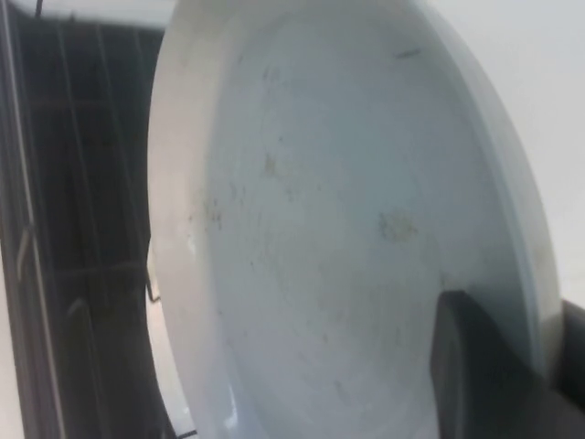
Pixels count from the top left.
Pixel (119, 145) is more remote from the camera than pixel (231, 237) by 0.19 meters.
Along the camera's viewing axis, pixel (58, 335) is 0.34 meters out.
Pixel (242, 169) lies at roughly 0.21 meters from the camera.
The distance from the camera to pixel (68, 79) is 0.40 meters.
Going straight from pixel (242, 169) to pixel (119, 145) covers 0.23 meters.
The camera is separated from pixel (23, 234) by 0.35 meters.
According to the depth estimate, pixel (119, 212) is 0.39 meters from the camera.
